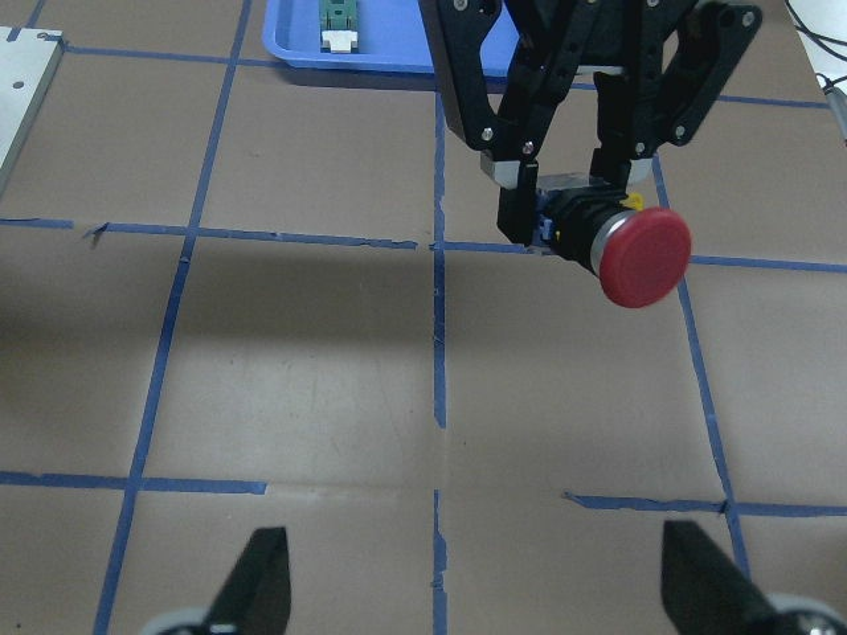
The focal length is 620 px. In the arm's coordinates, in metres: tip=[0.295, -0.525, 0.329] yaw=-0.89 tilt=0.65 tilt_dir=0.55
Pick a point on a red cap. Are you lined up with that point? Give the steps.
Red cap: at (649, 252)
Spot straight below the gripper: (406, 633)
Error right in the picture ≈ 0.093 m
Error up in the picture ≈ 0.134 m
Picture right, in the arm's axes = (cos(yaw), sin(yaw)) = (cos(-0.89), sin(-0.89)) = (0.629, -0.777)
Picture up, in the arm's axes = (-sin(yaw), cos(yaw)) = (0.777, 0.629)
Move = error right × picture right + error up × picture up = 0.093 × (0.629, -0.777) + 0.134 × (0.777, 0.629) = (0.163, 0.012) m
Goal = tip + move = (0.295, -0.525) + (0.163, 0.012) = (0.458, -0.513) m
Length of the move = √(0.163² + 0.012²) = 0.163 m
Lined up (within 0.02 m)? 0.163 ≥ 0.02, so no
